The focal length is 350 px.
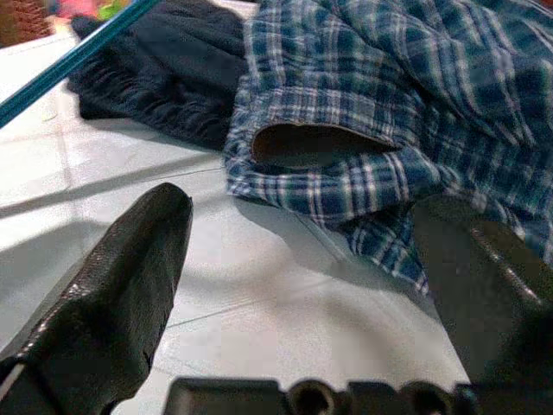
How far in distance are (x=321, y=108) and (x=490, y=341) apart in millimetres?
114

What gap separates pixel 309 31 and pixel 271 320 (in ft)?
0.464

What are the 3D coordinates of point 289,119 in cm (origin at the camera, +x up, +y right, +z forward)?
(3.8, 0.6, 15.7)

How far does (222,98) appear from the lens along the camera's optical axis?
26.1cm

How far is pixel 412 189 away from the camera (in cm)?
14.5

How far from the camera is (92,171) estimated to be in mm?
227

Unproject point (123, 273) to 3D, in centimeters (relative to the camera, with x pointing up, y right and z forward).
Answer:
(-1.2, -2.7, 6.1)

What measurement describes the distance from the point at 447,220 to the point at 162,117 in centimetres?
23.1

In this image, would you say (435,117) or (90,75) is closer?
(435,117)

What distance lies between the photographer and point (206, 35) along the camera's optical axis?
30.0 cm

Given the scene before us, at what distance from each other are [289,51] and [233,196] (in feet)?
0.280

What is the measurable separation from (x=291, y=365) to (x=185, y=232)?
2.86 inches

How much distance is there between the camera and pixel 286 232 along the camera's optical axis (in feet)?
0.614

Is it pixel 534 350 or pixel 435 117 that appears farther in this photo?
pixel 435 117

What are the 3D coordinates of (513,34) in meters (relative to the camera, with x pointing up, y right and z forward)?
(0.083, 0.117, 0.171)

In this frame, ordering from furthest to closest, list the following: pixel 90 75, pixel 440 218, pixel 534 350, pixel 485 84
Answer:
pixel 90 75, pixel 485 84, pixel 440 218, pixel 534 350

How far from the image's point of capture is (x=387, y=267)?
0.159 m

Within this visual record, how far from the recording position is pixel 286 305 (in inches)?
6.00

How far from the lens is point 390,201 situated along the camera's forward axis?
0.147m

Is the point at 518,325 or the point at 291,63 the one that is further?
the point at 291,63

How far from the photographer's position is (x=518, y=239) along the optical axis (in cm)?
7.2

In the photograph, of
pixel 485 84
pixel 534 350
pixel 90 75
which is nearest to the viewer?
pixel 534 350

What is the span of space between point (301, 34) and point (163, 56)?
0.150 m
